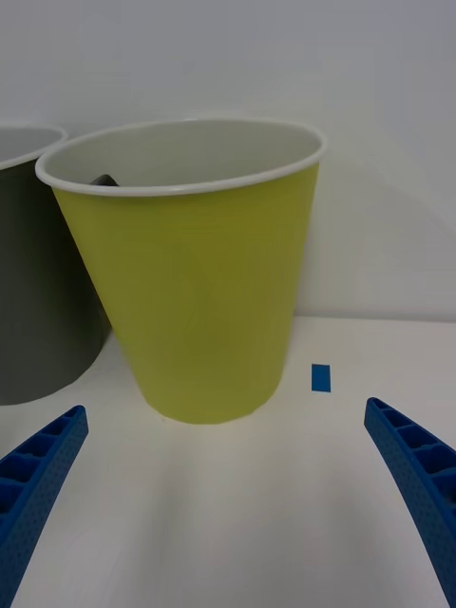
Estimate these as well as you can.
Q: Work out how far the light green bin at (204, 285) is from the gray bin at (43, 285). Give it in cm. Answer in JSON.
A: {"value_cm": 16.9}
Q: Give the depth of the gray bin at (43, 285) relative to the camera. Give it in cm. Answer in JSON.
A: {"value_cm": 32.5}
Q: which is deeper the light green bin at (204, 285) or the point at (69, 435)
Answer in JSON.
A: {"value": "light green bin at (204, 285)"}
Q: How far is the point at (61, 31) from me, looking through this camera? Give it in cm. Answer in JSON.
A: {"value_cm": 31.7}
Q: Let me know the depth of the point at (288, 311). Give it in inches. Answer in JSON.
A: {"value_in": 12.3}
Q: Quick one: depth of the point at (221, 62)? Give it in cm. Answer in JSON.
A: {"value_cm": 31.8}
